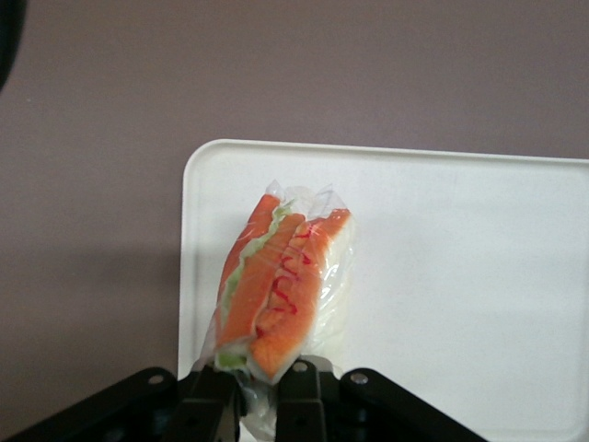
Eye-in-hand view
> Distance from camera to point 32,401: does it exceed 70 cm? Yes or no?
No
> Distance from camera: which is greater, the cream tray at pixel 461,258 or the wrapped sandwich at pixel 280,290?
The cream tray
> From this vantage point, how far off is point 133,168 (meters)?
0.301 m
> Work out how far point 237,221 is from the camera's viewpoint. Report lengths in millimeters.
304 mm
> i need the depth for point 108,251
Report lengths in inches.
12.0 in
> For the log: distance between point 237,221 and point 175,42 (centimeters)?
15.9 cm
